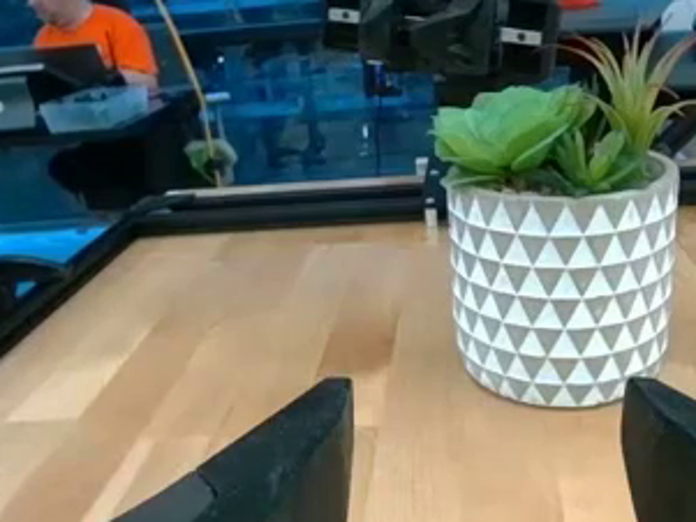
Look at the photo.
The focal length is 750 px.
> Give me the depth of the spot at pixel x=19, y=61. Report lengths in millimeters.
~2691 mm
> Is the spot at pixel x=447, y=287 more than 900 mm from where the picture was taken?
No
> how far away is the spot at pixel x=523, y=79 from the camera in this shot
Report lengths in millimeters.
~555 mm
